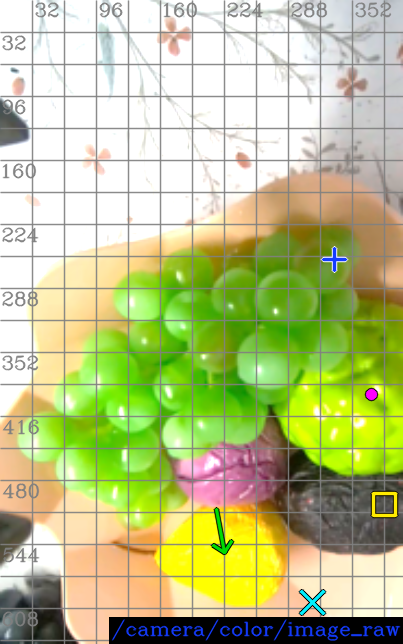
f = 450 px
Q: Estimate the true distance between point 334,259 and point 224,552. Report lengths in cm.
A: Approximately 14.7cm
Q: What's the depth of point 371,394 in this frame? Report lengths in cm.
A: Approximately 15.9cm
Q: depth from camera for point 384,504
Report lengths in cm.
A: Approximately 19.3cm
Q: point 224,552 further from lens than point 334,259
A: Yes
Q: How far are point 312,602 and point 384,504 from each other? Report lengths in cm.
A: Approximately 9.3cm
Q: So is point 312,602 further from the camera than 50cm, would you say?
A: No
